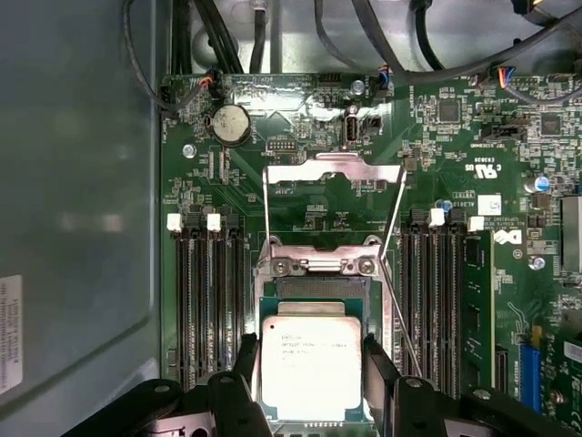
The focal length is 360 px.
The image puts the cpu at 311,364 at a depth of 0.15 metres.
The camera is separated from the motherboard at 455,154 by 0.20 metres.
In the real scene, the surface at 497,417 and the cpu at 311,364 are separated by 0.07 metres, point to point.
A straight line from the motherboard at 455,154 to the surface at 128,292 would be 0.19 metres long.
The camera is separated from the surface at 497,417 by 0.09 metres.
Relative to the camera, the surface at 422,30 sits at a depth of 0.21 metres.
